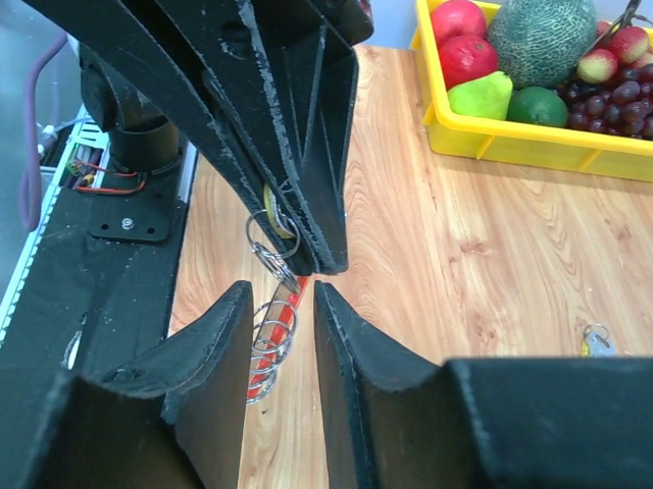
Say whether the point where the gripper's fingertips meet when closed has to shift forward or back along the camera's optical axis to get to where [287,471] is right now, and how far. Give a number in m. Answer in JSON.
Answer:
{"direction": "forward", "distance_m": 0.161}

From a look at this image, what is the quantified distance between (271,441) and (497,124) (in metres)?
0.37

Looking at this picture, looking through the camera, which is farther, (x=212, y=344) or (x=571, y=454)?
(x=212, y=344)

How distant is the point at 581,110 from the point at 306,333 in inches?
15.96

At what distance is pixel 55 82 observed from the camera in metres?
0.46

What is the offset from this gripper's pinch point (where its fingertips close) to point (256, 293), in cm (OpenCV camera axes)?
(-4.2, 2.6, 22.9)

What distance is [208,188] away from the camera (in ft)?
1.40

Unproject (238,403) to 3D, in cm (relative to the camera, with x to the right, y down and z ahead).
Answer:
(-2.2, 4.0, 10.9)

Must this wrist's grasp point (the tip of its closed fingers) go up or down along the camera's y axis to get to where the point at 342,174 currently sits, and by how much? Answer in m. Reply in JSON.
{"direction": "up", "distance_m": 0.042}

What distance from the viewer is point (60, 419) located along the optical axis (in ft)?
0.11

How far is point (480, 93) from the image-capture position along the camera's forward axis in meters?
0.47

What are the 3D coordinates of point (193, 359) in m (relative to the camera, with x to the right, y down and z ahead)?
(-0.026, 0.022, 0.082)

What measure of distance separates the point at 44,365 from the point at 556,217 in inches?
20.10

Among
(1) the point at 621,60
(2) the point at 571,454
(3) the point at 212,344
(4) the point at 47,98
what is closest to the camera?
(2) the point at 571,454

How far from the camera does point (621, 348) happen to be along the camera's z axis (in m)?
0.42

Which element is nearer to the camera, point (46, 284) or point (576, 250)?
point (46, 284)

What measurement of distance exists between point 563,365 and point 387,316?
361mm

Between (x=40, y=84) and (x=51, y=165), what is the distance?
4.90 inches

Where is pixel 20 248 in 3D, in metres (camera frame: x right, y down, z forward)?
(-0.261, 0.003, 0.349)

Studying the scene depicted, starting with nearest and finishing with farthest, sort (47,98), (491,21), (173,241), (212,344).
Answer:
1. (212,344)
2. (173,241)
3. (47,98)
4. (491,21)

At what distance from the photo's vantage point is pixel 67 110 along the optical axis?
17.37 inches

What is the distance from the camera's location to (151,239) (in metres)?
0.37

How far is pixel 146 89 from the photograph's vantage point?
0.391 feet

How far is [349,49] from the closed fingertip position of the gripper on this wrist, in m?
0.09

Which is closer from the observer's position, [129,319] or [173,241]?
[129,319]

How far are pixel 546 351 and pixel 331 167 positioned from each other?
0.34 m

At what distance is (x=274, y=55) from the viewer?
135 millimetres
